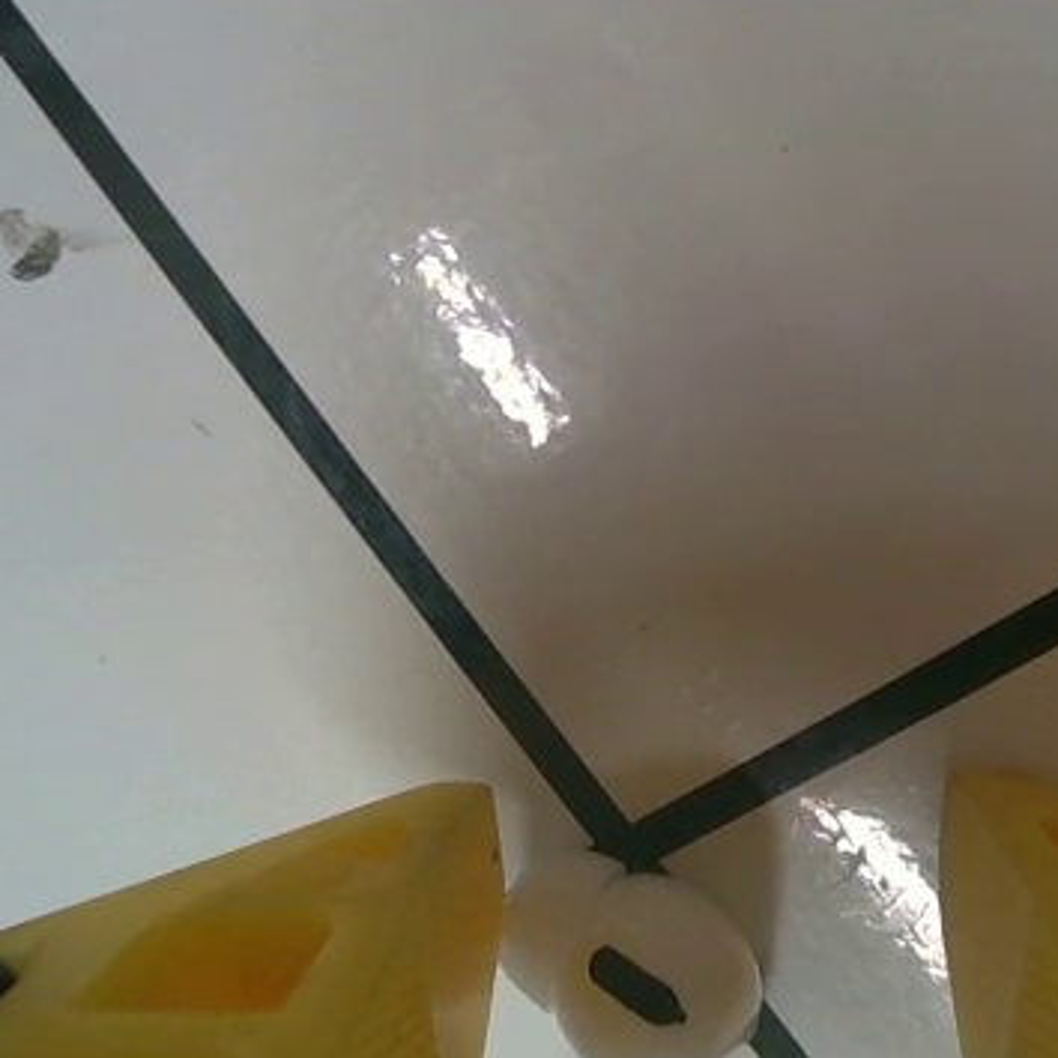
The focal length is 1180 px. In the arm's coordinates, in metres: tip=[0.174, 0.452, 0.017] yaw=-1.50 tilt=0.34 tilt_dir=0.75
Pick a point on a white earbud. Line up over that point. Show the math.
White earbud: at (632, 978)
Going straight down, the gripper lands at: (728, 813)
Error right in the image ≈ -0.007 m
Error up in the image ≈ -0.011 m
Image right, in the arm's axes = (cos(yaw), sin(yaw)) = (cos(-1.50), sin(-1.50)) = (0.071, -0.997)
Image up, in the arm's axes = (-sin(yaw), cos(yaw)) = (0.997, 0.071)
Move = error right * image right + error up * image up = -0.007 * (0.071, -0.997) + (-0.011) * (0.997, 0.071) = (-0.011, 0.006) m
Goal = tip + move = (0.174, 0.452) + (-0.011, 0.006) = (0.163, 0.458) m
Length of the move = sqrt((-0.011)^2 + 0.006^2) = 0.013 m
Lined up to begin with (within 0.02 m)? 0.013 < 0.02, so yes
